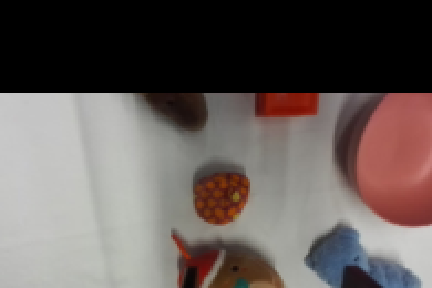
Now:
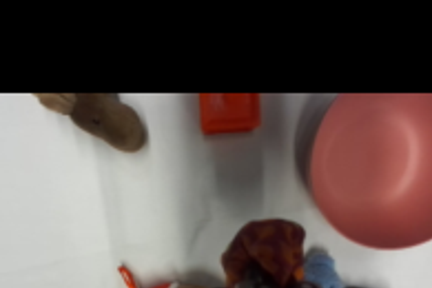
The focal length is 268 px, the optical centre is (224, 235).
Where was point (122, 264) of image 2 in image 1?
[173, 232]
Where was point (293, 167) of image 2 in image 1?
[332, 151]
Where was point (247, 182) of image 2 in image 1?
[290, 163]
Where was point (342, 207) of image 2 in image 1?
[371, 188]
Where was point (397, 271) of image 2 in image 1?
[407, 245]
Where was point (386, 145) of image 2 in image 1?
[414, 135]
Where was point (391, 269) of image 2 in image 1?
[402, 243]
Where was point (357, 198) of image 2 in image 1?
[384, 181]
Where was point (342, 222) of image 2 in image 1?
[372, 202]
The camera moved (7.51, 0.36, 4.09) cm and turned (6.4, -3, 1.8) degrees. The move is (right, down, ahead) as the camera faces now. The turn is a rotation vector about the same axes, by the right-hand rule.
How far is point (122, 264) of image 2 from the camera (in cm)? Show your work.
In image 1: (173, 232)
Lens distortion: small
Without the rotation = (173, 232) rotated by (-6.4, 3, -1.8) degrees = (188, 263)
Parallax in x = 188 - 122 = 66 px
Pixels from centre = 188 - 224 = -36 px
Depth = (focal length * move right - pixels from centre * move ahead) / parallax = (268 * 7.51 - (-36) * 4.09) / 66 = (2012.68 - (-147.24)) / 66 = 2159.92 / 66 = 32.7 cm
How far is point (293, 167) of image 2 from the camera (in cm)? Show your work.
In image 1: (332, 151)
Lens distortion: small
Without the rotation = (332, 151) rotated by (-6.4, 3, -1.8) degrees = (343, 178)
Parallax in x = 343 - 293 = 50 px
Pixels from centre = 343 - 224 = 119 px
Depth = (focal length * move right - pixels from centre * move ahead) / parallax = (268 * 7.51 - 119 * 4.09) / 50 = (2012.68 - 486.71) / 50 = 1525.97 / 50 = 30.5 cm
